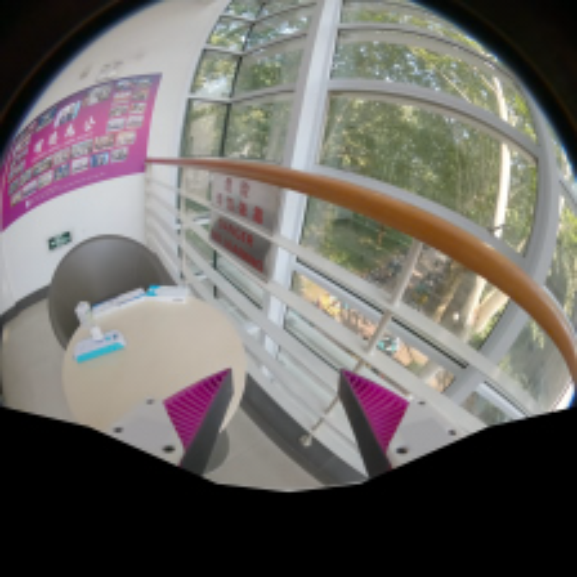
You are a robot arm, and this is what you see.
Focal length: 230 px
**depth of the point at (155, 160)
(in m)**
1.36 meters

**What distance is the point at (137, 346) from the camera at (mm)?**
520 millimeters

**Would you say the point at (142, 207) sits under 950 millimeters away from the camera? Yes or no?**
no

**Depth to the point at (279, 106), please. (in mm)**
1627 millimeters

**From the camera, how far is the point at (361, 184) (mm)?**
1346 millimeters

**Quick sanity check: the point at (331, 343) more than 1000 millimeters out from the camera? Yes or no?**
yes

